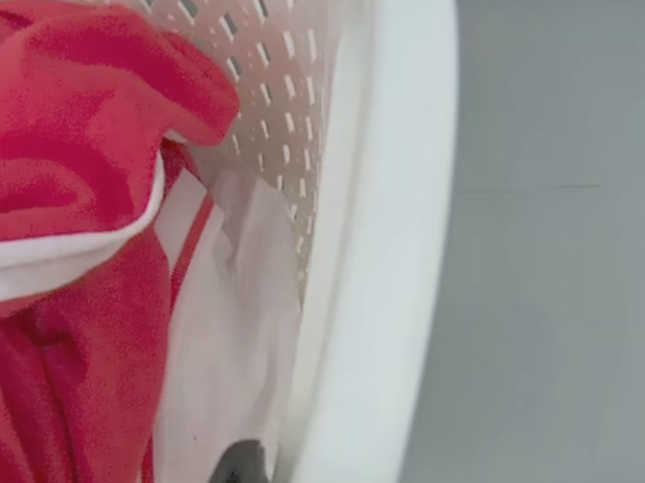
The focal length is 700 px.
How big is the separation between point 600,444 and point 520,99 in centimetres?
11.2

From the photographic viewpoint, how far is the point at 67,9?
16.0 cm

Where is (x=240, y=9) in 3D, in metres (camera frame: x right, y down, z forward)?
(-0.017, -0.046, 0.146)

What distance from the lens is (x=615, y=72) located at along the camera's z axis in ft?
0.782

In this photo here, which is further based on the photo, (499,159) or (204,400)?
(499,159)

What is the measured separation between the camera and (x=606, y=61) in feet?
0.786

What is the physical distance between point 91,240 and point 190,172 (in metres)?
0.037

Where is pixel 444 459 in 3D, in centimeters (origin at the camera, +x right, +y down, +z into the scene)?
(3.8, 6.7, 21.2)

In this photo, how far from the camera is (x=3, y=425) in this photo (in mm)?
134

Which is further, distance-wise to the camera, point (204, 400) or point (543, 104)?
point (543, 104)

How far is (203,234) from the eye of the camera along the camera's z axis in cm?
16.1

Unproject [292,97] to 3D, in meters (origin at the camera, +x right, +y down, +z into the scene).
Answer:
(-0.006, -0.029, 0.149)

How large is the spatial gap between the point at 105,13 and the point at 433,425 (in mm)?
146

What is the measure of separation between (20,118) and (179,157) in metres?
0.036

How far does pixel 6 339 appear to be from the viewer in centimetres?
13.9

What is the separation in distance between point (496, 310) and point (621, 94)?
0.265 ft

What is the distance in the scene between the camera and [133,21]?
5.87 inches

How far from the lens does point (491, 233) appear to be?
22.8 centimetres

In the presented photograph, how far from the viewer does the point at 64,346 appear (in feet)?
0.489

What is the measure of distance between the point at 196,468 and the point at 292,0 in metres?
0.103

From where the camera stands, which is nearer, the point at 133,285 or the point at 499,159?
the point at 133,285
